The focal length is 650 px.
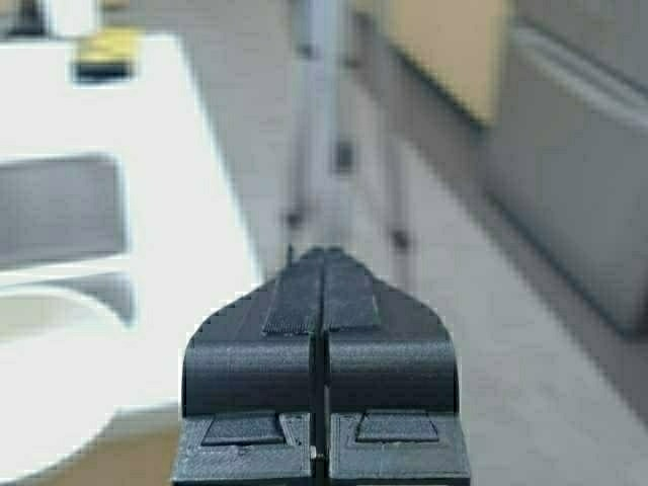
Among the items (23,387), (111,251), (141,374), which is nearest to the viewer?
(23,387)

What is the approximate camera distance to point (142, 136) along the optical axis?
0.948m

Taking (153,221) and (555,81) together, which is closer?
(153,221)

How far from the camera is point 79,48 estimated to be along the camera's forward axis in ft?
3.534

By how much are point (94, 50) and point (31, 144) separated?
22.5 centimetres

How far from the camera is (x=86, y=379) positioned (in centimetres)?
47.2

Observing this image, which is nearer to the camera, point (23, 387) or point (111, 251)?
point (23, 387)

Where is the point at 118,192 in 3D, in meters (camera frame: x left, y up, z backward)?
(0.299, 0.046, -0.837)

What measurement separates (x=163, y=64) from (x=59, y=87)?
179 mm

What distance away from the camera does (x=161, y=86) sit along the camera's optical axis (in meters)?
1.070

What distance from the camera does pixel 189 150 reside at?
0.917m

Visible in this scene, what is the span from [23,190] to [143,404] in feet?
1.385

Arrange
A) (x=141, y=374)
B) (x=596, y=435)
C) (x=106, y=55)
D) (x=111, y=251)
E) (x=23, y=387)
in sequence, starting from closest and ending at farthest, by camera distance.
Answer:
1. (x=23, y=387)
2. (x=141, y=374)
3. (x=111, y=251)
4. (x=106, y=55)
5. (x=596, y=435)

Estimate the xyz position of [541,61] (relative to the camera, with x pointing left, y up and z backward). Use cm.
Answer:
(-49.6, 43.7, -168.2)

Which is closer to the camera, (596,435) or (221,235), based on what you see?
(221,235)

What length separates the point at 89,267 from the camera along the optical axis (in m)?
0.720

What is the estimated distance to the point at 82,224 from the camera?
0.786 m

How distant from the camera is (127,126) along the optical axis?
96.7cm

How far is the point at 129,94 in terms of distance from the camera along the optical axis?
3.416 ft

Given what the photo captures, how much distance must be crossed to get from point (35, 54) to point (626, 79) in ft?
4.312

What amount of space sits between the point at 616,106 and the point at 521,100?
0.971ft

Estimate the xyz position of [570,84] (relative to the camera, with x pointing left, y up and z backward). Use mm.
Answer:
(-547, 359, -1606)

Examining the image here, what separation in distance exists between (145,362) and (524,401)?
3.869ft
